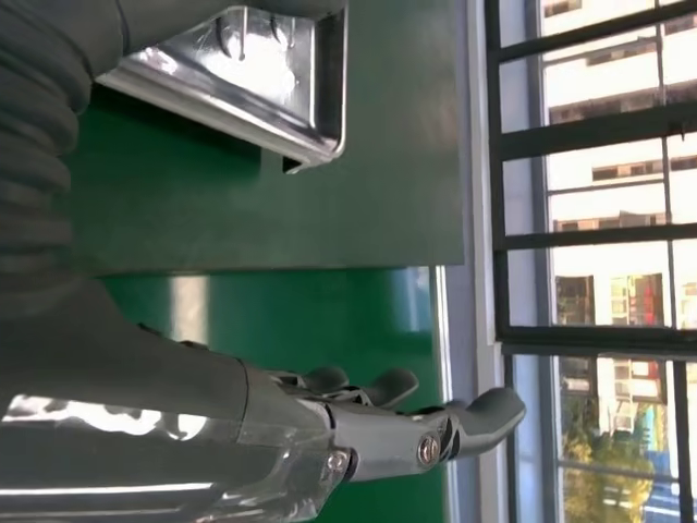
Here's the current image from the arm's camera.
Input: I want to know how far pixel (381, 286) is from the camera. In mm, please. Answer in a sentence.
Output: Pixel (381, 286) appears at a camera distance of 659 millimeters.
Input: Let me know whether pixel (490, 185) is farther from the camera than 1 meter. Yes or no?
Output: yes
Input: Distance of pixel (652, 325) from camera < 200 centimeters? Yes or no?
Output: no
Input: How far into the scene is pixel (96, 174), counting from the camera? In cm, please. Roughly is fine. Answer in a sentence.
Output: Along the camera's viewing axis, pixel (96, 174) is 32 centimeters out.
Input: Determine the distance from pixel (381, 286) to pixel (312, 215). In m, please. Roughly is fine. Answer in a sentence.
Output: The estimated distance from pixel (312, 215) to pixel (381, 286) is 0.21 meters.
